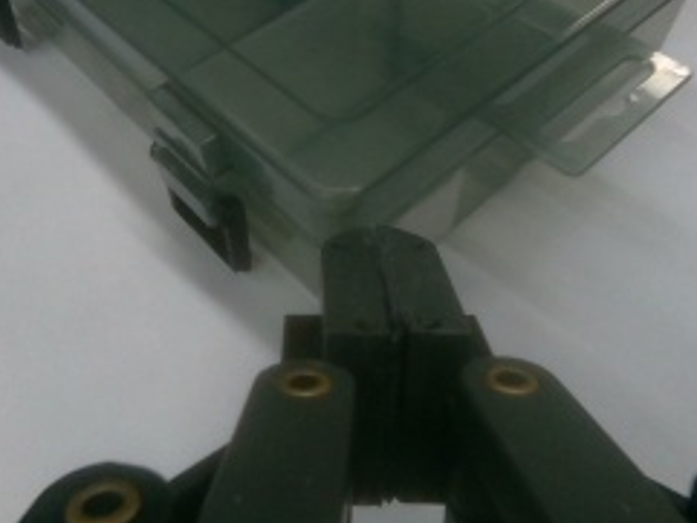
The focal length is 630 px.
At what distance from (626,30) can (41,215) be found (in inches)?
5.99

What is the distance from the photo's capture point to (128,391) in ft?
0.46

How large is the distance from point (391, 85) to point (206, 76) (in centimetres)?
3.8

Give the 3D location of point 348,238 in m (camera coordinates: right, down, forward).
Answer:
(0.000, -0.004, 0.100)

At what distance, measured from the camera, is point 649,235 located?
0.16 meters

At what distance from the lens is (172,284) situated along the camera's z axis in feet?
0.50

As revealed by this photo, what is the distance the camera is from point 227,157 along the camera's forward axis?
0.408 feet

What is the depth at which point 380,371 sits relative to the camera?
0.08 metres

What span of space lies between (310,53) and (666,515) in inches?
4.25

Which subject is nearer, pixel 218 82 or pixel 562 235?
pixel 218 82

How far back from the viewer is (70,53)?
7.35 inches

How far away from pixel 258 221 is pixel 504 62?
0.200ft

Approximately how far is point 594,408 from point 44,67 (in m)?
0.19

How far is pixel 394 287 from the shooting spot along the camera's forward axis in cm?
8.7

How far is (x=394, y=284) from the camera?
0.286 ft

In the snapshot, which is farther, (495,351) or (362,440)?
(495,351)

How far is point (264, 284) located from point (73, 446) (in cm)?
5.5

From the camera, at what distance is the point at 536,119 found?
0.416 feet

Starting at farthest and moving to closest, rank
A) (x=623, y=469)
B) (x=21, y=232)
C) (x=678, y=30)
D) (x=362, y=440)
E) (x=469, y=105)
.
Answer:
(x=678, y=30) → (x=21, y=232) → (x=469, y=105) → (x=362, y=440) → (x=623, y=469)

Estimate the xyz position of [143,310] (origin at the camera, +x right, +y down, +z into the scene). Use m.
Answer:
(-0.049, 0.012, 0.149)

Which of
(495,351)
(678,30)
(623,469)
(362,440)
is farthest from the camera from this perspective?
(678,30)

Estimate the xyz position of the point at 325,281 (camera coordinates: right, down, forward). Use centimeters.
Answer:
(-0.3, 0.3, 8.9)

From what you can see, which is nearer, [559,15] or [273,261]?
[559,15]
